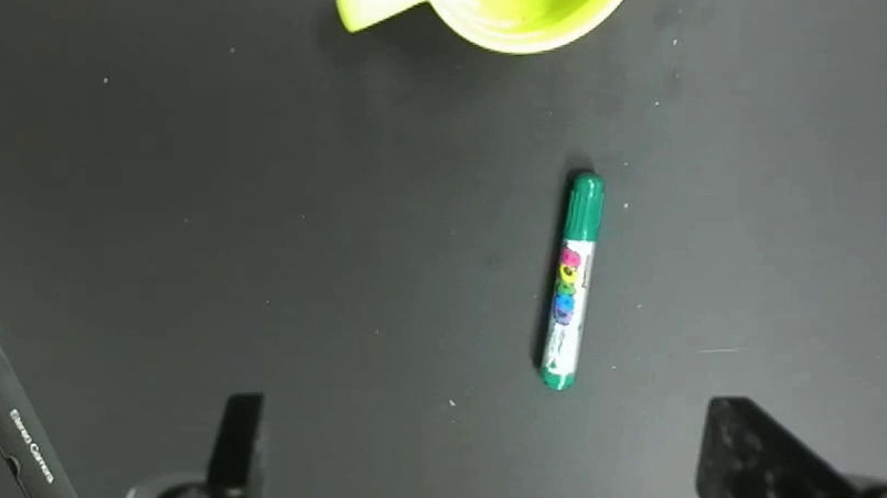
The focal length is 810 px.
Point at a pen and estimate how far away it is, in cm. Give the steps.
Position in the image: (585, 191)
Edges: (555, 389), (589, 173)
Size in pixels = sqrt((589 - 555)**2 + (389 - 173)**2) = 219 px
Real size ~ 11.9 cm
Depth = focal length * real size / size in pixels = 810 * 11.9 / 219 = 44.0 cm
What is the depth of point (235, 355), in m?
0.48
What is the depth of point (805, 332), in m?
0.44
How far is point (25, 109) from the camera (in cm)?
43.3
